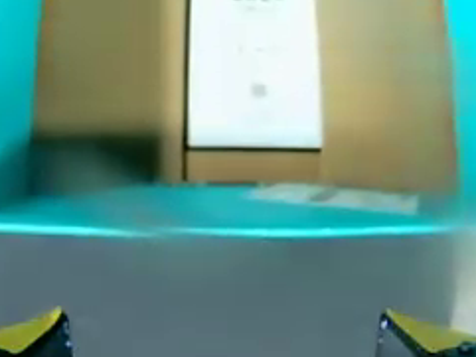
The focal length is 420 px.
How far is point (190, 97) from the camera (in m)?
0.347
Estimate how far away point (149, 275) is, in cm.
34.9
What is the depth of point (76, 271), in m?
0.348
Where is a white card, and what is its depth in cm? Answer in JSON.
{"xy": [251, 58], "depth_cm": 34.7}
